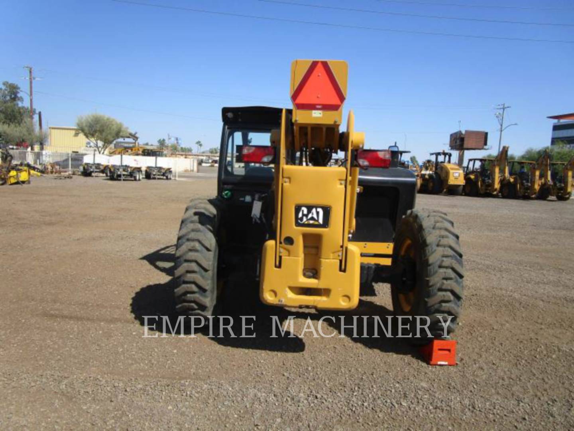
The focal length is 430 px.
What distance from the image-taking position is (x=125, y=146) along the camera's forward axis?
3850cm

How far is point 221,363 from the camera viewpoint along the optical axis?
379 centimetres

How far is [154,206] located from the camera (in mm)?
15812

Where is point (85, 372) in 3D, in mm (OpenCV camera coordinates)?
(-1645, 1281, 3508)

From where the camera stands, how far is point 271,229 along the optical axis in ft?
13.9

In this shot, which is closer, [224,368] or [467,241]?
[224,368]

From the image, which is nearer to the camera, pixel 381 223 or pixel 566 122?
pixel 381 223

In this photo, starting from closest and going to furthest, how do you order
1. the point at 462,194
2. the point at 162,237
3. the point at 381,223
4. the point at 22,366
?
the point at 22,366, the point at 381,223, the point at 162,237, the point at 462,194

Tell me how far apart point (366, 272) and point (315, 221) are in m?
0.99

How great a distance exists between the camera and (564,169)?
2500cm

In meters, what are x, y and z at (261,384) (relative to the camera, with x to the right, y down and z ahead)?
(-0.21, 1.36, 3.46)

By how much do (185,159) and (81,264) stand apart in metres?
49.8

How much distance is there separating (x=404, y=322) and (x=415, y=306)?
0.53 meters

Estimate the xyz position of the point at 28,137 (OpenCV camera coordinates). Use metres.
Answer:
(-28.66, -8.68, 47.62)

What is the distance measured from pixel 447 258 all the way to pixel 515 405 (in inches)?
49.6

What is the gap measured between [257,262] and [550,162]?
2658cm

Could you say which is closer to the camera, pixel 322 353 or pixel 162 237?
pixel 322 353

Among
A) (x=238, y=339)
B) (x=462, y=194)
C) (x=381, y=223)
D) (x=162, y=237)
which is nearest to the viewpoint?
(x=238, y=339)

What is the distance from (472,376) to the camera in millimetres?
3752

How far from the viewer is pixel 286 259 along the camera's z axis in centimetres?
364

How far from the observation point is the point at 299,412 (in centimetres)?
311

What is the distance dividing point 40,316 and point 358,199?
382 centimetres

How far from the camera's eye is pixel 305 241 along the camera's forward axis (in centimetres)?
369
